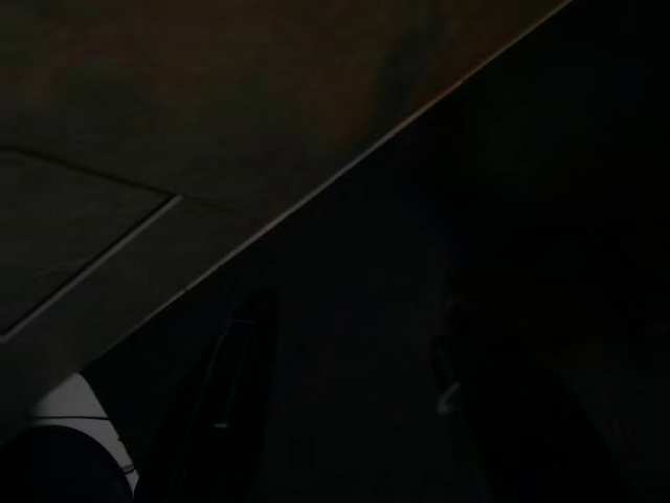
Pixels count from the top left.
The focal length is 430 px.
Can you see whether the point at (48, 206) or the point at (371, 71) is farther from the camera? the point at (371, 71)
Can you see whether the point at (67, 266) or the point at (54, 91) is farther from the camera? the point at (67, 266)
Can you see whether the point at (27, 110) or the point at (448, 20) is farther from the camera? the point at (448, 20)
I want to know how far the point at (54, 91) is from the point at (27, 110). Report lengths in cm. 1.7 centimeters
